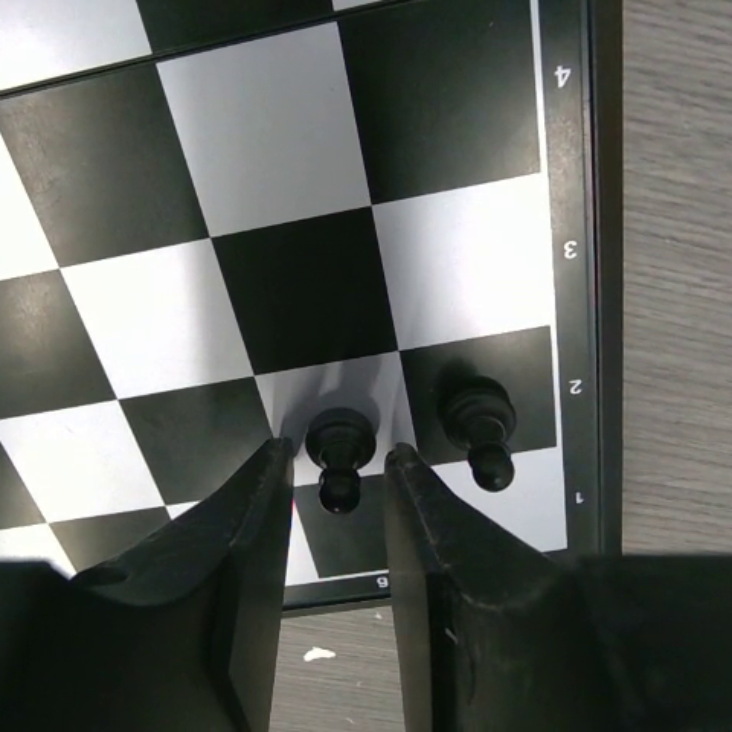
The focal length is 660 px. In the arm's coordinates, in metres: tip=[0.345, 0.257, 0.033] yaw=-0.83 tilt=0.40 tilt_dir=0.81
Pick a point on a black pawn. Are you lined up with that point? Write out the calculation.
Black pawn: pixel (339, 435)
Spot straight below the gripper: (333, 454)
Error right in the picture ≈ 0.002 m
Error up in the picture ≈ 0.008 m
Picture right, in the arm's axes = (cos(yaw), sin(yaw)) = (cos(-0.83), sin(-0.83)) = (0.675, -0.738)
Picture up, in the arm's axes = (-sin(yaw), cos(yaw)) = (0.738, 0.675)
Move = error right × picture right + error up × picture up = 0.002 × (0.675, -0.738) + 0.008 × (0.738, 0.675) = (0.007, 0.004) m
Goal = tip + move = (0.345, 0.257) + (0.007, 0.004) = (0.352, 0.261) m
Distance to move = √(0.007² + 0.004²) = 0.008 m
Lined up (within 0.02 m)? 0.008 < 0.02, so yes
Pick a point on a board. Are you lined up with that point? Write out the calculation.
Board: pixel (200, 217)
Spot straight below the gripper: (333, 454)
Error right in the picture ≈ -0.025 m
Error up in the picture ≈ 0.054 m
Picture right, in the arm's axes = (cos(yaw), sin(yaw)) = (cos(-0.83), sin(-0.83)) = (0.675, -0.738)
Picture up, in the arm's axes = (-sin(yaw), cos(yaw)) = (0.738, 0.675)
Move = error right × picture right + error up × picture up = -0.025 × (0.675, -0.738) + 0.054 × (0.738, 0.675) = (0.023, 0.055) m
Goal = tip + move = (0.345, 0.257) + (0.023, 0.055) = (0.368, 0.312) m
Distance to move = √(0.023² + 0.055²) = 0.060 m
Lined up (within 0.02 m)? 0.060 ≥ 0.02, so no
